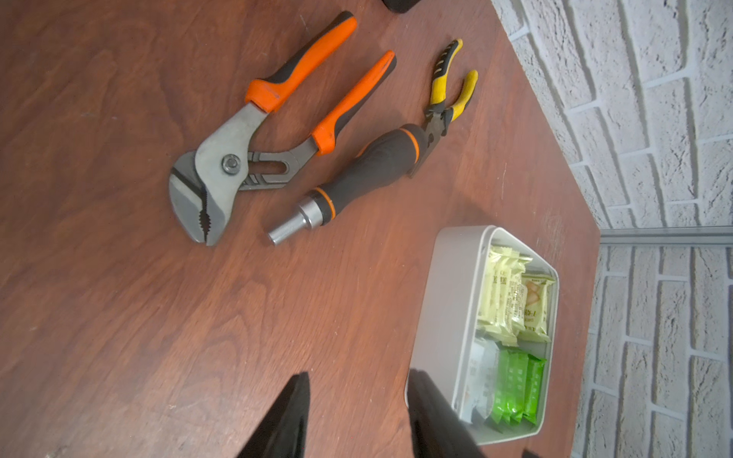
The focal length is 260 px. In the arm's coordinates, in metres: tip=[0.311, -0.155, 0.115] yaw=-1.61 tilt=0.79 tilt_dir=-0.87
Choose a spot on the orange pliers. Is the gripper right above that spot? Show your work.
Orange pliers: pixel (238, 158)
Going straight down, the gripper lands at: (273, 314)
Gap right in the image: about -0.027 m
Gap up in the image: about 0.094 m
Image right, in the arm's axes = (cos(yaw), sin(yaw)) = (cos(-1.61), sin(-1.61)) = (-0.039, -0.999)
Image up, in the arm's axes = (-sin(yaw), cos(yaw)) = (0.999, -0.039)
Move = gap right * image right + gap up * image up = -0.027 * (-0.039, -0.999) + 0.094 * (0.999, -0.039) = (0.095, 0.023) m
Goal = tip + move = (0.311, -0.155) + (0.095, 0.023) = (0.406, -0.132) m
Length of the move = sqrt(0.095^2 + 0.023^2) = 0.098 m
Lined up (within 0.02 m)? 0.098 >= 0.02, so no
